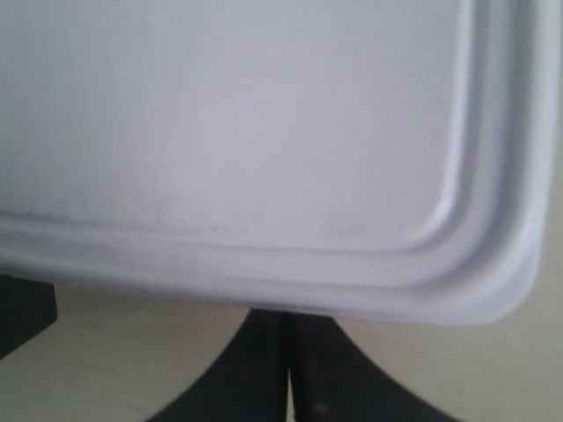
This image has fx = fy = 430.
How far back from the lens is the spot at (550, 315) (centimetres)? Estimated at 13.1 cm.
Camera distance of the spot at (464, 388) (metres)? About 0.137 m from the camera.
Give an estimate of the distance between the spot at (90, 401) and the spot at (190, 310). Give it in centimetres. Approximately 6.4 cm.
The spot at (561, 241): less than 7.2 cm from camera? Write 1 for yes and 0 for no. 0
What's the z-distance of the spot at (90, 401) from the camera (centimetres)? Around 19.0 cm.
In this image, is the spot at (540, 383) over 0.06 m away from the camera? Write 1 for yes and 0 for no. 1
